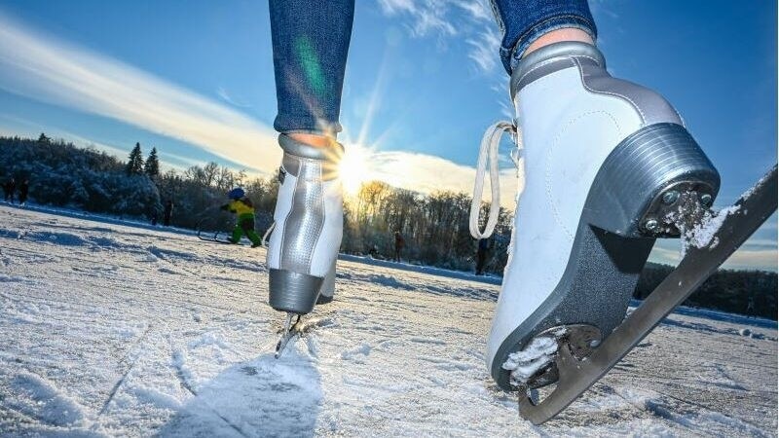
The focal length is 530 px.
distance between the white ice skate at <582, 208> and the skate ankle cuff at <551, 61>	12.2 centimetres
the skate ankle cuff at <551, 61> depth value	42.5 centimetres
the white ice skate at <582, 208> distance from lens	39.9 centimetres
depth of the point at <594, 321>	40.0 centimetres
